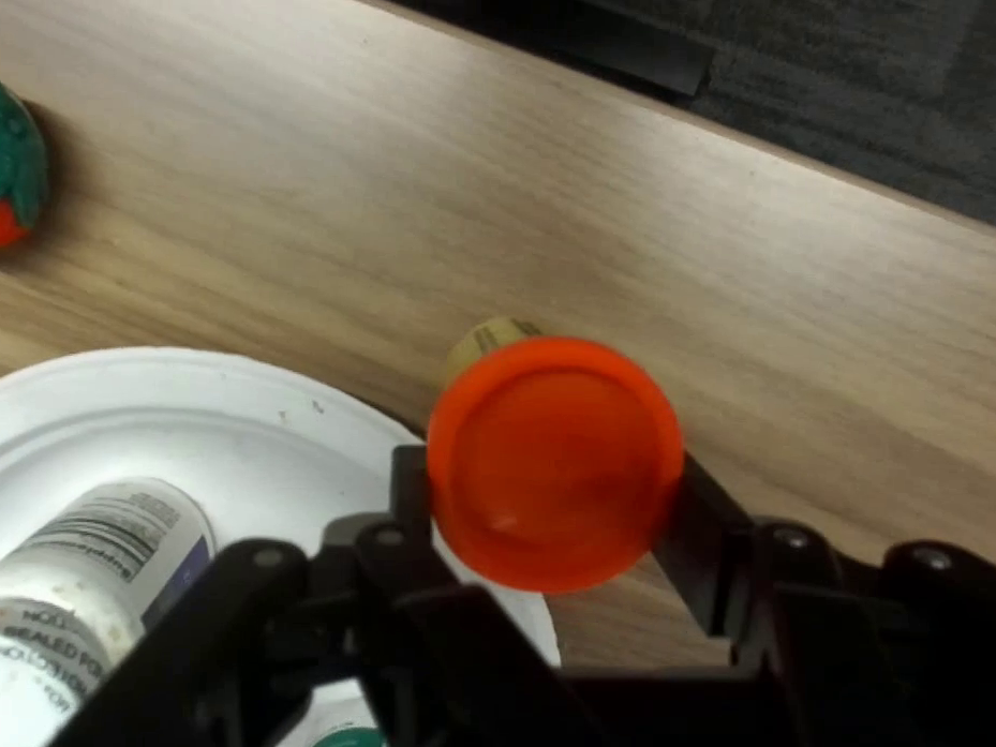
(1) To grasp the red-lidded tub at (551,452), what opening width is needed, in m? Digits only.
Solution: 0.049
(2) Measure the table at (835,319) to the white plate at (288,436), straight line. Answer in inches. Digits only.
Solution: 6.0
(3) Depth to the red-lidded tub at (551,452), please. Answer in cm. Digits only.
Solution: 15.3
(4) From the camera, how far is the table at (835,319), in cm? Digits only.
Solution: 21.5
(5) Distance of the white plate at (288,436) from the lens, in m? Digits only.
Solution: 0.214
